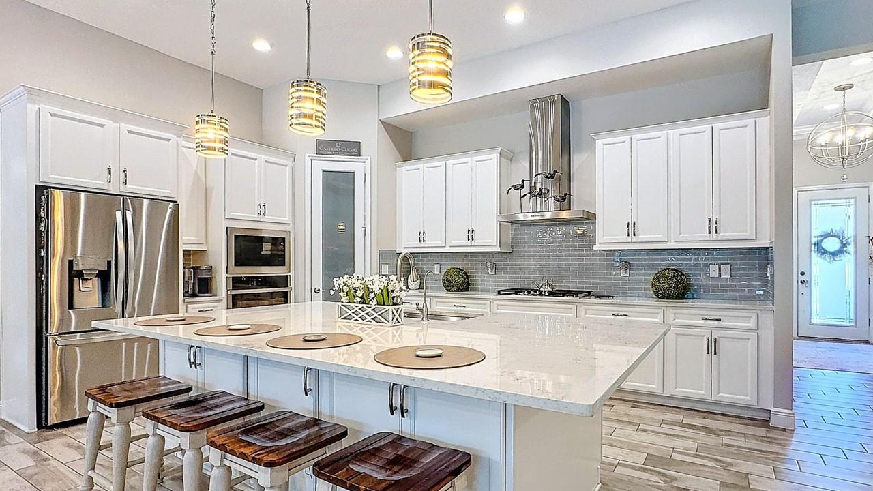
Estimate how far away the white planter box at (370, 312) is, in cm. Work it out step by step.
Edges: (338, 313), (403, 315)
Actual span ≈ 33.5 cm
Apparent span = √((403 - 338)² + (315 - 313)²) = 65 px
Focal length ≈ 470 px
Distance from the camera = focal length × actual span / apparent span = 470 × 33.5 / 65 = 242.2 cm
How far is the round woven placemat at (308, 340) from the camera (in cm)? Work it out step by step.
Edges: (266, 344), (362, 338)
Actual span ≈ 37.4 cm
Apparent span = √((362 - 266)² + (344 - 338)²) = 96 px
Distance from the camera = focal length × actual span / apparent span = 470 × 37.4 / 96 = 183.1 cm
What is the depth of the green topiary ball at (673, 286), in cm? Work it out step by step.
Edges: (650, 283), (691, 283)
Actual span ≈ 35.1 cm
Apparent span = 691 - 650 = 41 px
Distance from the camera = focal length × actual span / apparent span = 470 × 35.1 / 41 = 402.4 cm
